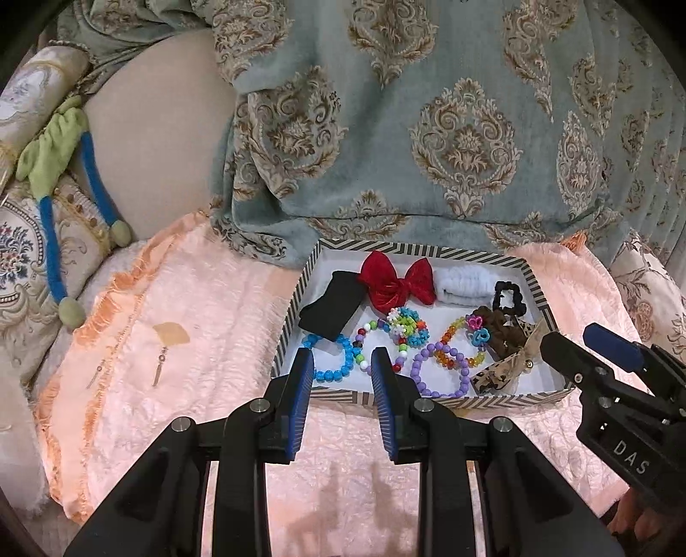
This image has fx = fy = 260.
spatial distance the point at (569,285) to the point at (375,134) (inches) ... 17.3
spatial distance the point at (332,398) to the point at (379,124) (inches) ... 16.1
spatial distance the point at (148,371) to the point at (260,102) (inches) ... 16.8
measured depth of the point at (260,102) (inches) ... 12.9
the point at (375,134) observed depth (inches) ... 15.1
